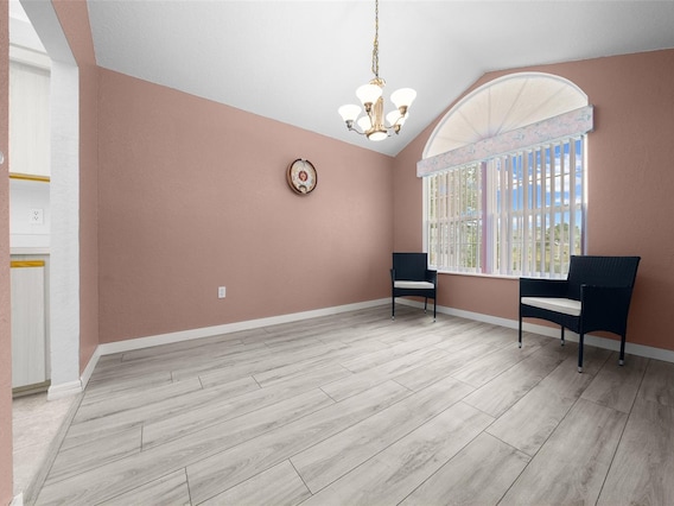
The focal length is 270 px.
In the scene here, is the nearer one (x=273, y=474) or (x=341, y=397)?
(x=273, y=474)

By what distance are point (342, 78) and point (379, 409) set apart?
314cm

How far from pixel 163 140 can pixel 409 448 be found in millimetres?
3190

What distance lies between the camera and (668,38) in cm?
214

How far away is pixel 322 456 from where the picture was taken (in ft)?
3.97

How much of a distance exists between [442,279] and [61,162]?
13.2ft

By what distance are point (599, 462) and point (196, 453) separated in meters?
1.81

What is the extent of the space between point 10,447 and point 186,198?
2273mm

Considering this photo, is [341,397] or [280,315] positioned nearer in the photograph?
[341,397]

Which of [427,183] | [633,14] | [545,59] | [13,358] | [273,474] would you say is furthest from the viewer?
[427,183]

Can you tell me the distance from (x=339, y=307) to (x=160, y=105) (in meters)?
3.11

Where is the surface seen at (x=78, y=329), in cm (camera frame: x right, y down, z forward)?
(-169, 50, 177)

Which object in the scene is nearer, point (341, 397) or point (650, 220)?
point (341, 397)

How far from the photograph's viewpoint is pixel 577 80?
268 centimetres

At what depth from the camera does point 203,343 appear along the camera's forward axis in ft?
8.65

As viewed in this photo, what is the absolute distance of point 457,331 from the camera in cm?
298

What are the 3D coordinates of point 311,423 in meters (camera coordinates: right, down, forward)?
(-0.14, 0.92, 1.44)

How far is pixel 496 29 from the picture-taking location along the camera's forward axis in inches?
98.9

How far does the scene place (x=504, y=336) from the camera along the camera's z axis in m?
2.81

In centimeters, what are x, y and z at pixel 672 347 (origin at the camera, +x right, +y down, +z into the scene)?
(280, 79, 219)

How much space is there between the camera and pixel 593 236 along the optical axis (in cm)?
259

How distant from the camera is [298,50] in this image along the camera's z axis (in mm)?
2557

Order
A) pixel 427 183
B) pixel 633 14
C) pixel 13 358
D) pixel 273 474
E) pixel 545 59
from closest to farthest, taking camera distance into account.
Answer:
pixel 273 474 → pixel 13 358 → pixel 633 14 → pixel 545 59 → pixel 427 183
